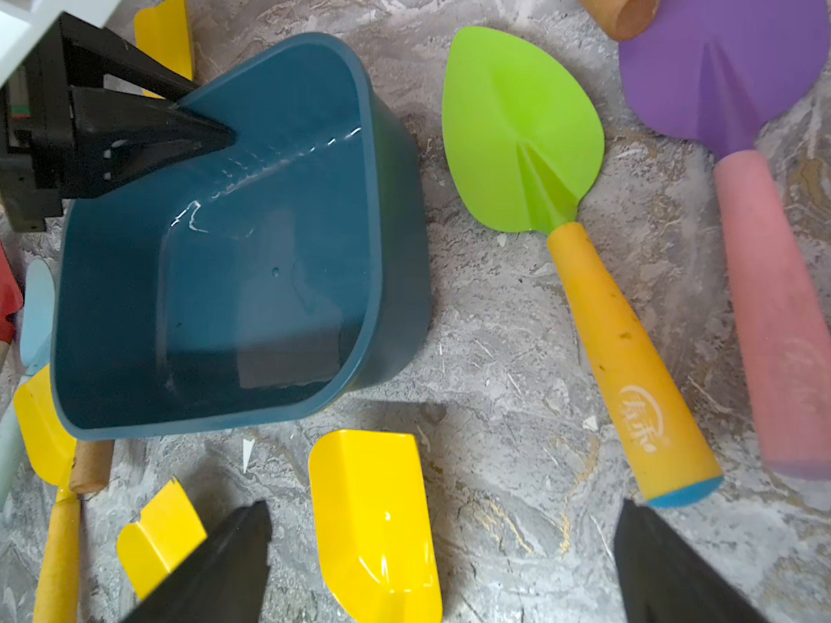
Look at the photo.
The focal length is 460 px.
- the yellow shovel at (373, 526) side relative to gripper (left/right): left
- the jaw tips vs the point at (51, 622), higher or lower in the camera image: higher
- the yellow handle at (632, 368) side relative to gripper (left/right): right
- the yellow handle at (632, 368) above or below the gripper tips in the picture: above
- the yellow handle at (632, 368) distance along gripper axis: 7 cm
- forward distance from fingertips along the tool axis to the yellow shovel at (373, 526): 9 cm
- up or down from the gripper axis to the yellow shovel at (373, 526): down
